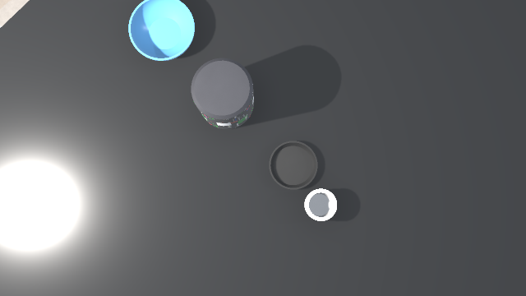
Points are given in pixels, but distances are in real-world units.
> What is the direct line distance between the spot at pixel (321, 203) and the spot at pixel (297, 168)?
5.7 cm
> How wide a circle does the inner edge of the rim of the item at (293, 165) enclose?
6.0 cm
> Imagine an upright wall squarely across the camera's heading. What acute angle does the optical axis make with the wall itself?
5 degrees
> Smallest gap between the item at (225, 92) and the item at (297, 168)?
5.4 cm
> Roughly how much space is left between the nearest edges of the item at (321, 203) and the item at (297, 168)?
1.0 cm
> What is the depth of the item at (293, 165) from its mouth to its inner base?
0.8 cm
